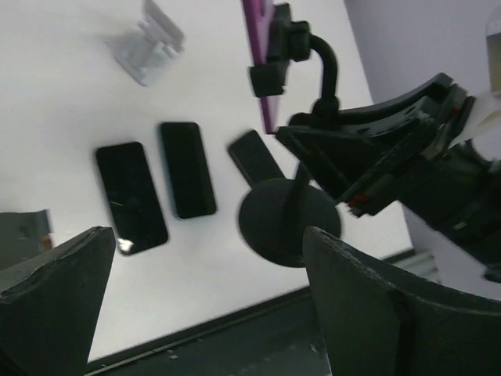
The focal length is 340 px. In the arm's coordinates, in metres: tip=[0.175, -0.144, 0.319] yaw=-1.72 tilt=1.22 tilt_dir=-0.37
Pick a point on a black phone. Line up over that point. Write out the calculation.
Black phone: at (138, 217)
Going straight down, the gripper lands at: (81, 268)
Gap right in the picture ≈ 0.064 m
Gap up in the picture ≈ 0.067 m
Picture right, in the arm's axes = (cos(yaw), sin(yaw)) = (cos(-1.72), sin(-1.72)) = (-0.149, -0.989)
Picture up, in the arm's axes = (-sin(yaw), cos(yaw)) = (0.989, -0.149)
Move = gap right * picture right + gap up * picture up = 0.064 * (-0.149, -0.989) + 0.067 * (0.989, -0.149) = (0.057, -0.073) m
New position = tip + move = (0.175, -0.144) + (0.057, -0.073) = (0.232, -0.217) m
Length of the move = sqrt(0.057^2 + (-0.073)^2) = 0.093 m
Lined up to begin with (within 0.02 m)? 0.093 >= 0.02, so no
